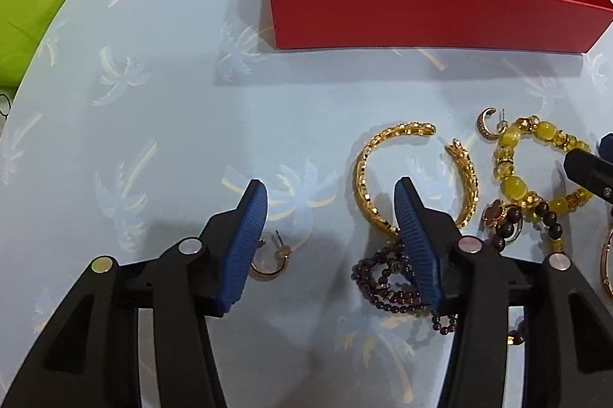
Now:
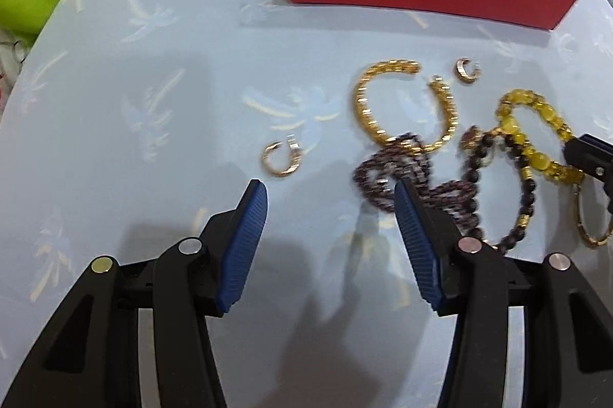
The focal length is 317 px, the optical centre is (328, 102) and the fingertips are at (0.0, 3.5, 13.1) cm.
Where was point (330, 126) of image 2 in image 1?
[326, 213]
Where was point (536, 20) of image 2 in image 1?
[569, 45]
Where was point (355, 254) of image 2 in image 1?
[356, 355]
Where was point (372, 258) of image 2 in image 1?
[374, 361]
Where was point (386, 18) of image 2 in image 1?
[396, 61]
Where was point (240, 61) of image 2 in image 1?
[219, 131]
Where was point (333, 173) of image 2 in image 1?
[328, 270]
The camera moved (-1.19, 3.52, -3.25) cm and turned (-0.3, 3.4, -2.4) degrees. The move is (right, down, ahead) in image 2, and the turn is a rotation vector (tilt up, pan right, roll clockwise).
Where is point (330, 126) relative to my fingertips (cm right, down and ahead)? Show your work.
In image 1: (326, 213)
Lens distortion: small
Without the rotation = (326, 213) rotated by (0.3, -3.4, 2.4) degrees = (303, 211)
Shift in y = 211 - 126 = 85 px
Pixels from centre = 211 - 102 = 109 px
Depth = (focal length * move down - pixels from centre * move ahead) / shift = (317 * 3.52 - 109 * (-3.25)) / 85 = (1115.84 - (-354.25)) / 85 = 1470.09 / 85 = 17.3 cm
Right of the camera = (x - centre x) * depth / focal length = (330 - 328) * 17.3 / 317 = 0.1 cm
Down from the camera = (y - centre y) * depth / focal length = (126 - 102) * 17.3 / 317 = 1.3 cm
Offset = (right, down, depth) - fingertips = (0.1, 1.3, 17.3) - (0.0, 3.5, 13.1) = (0.1, -2.2, 4.2) cm
Is that point where the fingertips would close? no
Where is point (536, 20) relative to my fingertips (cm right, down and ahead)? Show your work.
In image 1: (569, 45)
Lens distortion: too large to triangulate
Estimated depth ≈ 22.5 cm
Right of the camera ≈ 18.1 cm
Down from the camera ≈ -7.1 cm
Offset = (right, down, depth) - fingertips = (18.1, -7.1, 22.5) - (0.0, 3.5, 13.1) = (18.1, -10.6, 9.4) cm
Is that point where the fingertips would close? no
